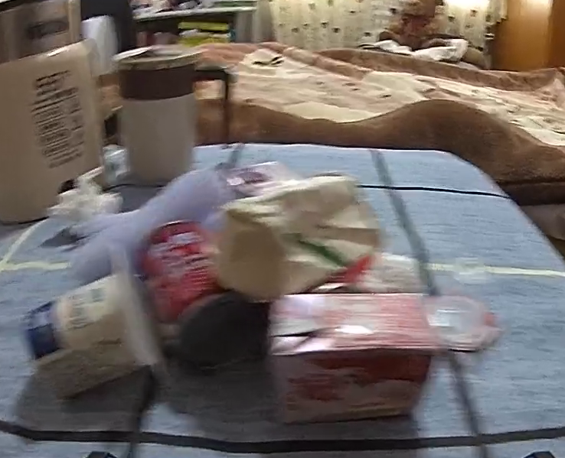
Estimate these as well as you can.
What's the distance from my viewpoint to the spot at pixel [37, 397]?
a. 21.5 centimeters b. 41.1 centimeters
a.

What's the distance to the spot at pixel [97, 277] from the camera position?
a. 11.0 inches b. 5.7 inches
a.

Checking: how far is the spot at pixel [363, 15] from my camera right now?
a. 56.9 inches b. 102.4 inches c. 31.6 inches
b.

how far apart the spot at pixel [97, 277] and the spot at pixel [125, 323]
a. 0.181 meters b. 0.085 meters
b.

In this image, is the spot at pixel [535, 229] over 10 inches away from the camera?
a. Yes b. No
a.

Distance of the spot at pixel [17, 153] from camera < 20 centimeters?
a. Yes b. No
b.

